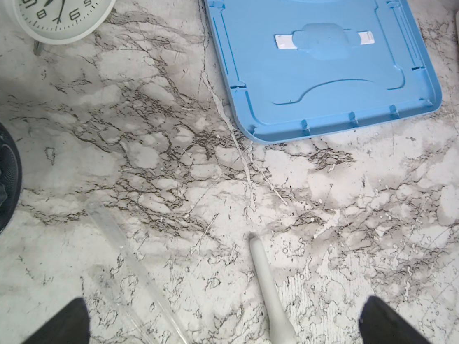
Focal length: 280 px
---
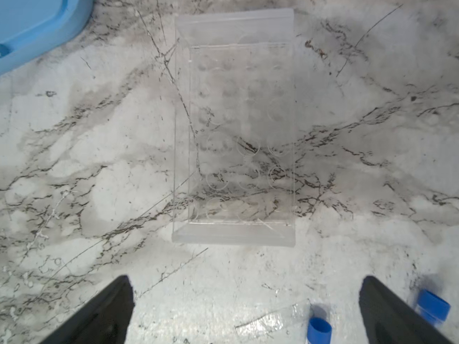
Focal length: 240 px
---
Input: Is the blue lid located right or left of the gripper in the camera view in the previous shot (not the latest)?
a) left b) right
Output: b)
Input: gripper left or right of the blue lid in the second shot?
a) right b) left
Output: b)
